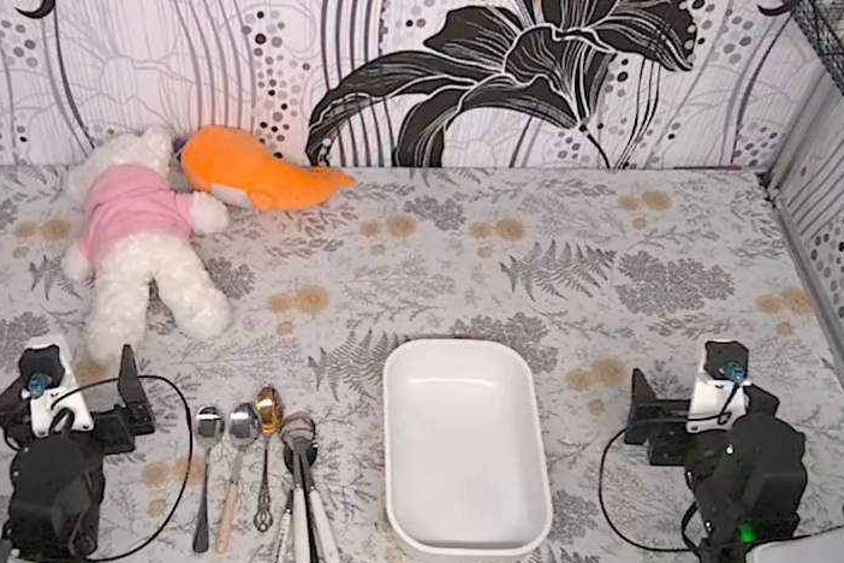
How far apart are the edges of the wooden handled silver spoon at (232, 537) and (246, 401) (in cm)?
14.5
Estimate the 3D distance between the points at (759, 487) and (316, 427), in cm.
45.4
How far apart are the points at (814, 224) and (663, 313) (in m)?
0.304
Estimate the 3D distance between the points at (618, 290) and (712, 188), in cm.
25.1
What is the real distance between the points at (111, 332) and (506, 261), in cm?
50.6
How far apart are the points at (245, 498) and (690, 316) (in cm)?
58.7
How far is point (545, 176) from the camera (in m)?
1.245
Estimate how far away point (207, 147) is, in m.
1.189
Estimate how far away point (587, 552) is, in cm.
89.6
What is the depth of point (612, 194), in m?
1.217
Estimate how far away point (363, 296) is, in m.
1.109
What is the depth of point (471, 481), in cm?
93.6
